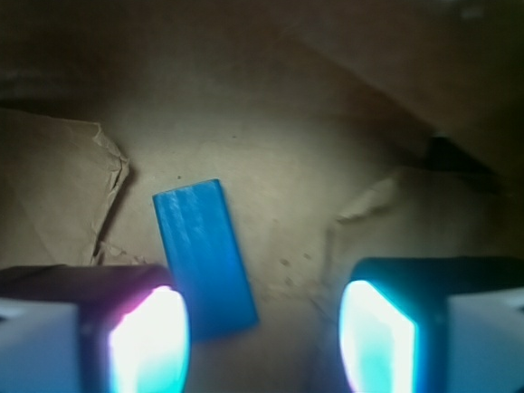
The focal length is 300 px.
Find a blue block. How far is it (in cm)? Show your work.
Position in the image: (204, 261)
Edge pixels: (184, 188), (225, 334)
Size in the image = √((225 - 184)² + (334 - 188)²) = 152 px
True size ≈ 6.1 cm
Distance = focal length · true size / size in the image = 300 · 6.1 / 152 = 12.0 cm
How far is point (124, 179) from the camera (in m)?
0.136
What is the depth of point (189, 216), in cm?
12.4
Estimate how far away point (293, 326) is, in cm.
12.8
